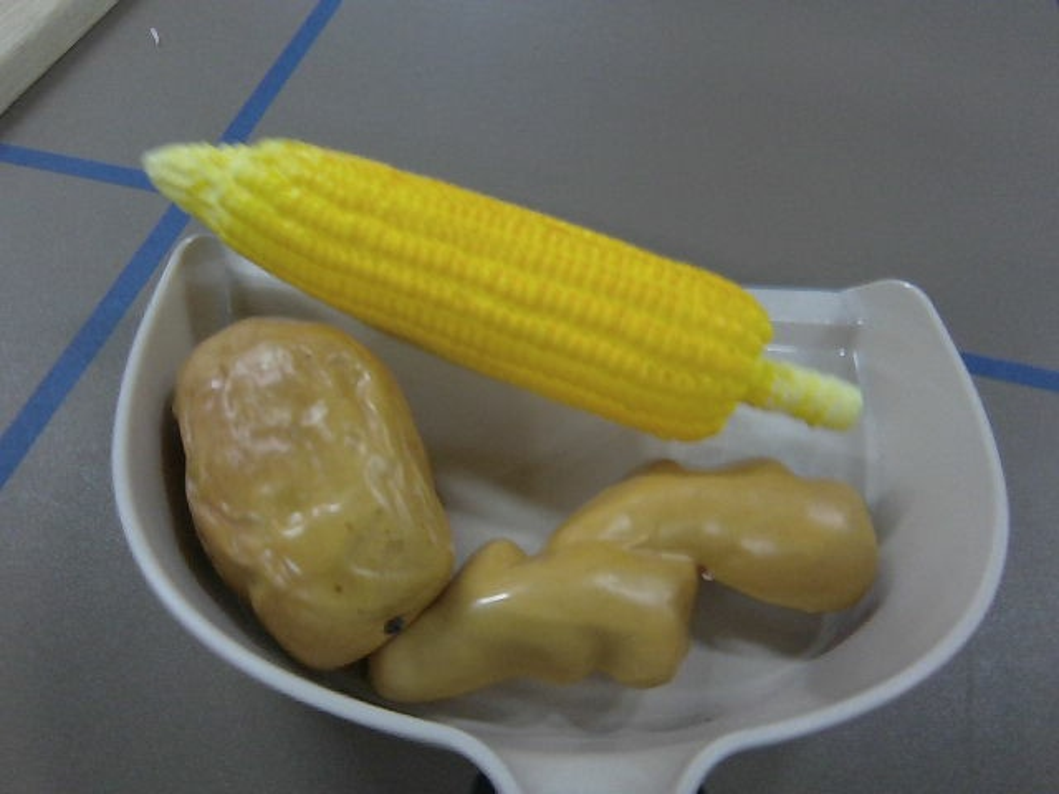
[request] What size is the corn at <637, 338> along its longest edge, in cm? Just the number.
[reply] 21.5
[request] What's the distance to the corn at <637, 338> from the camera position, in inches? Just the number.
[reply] 7.9
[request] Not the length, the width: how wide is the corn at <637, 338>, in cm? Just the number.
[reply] 4.6
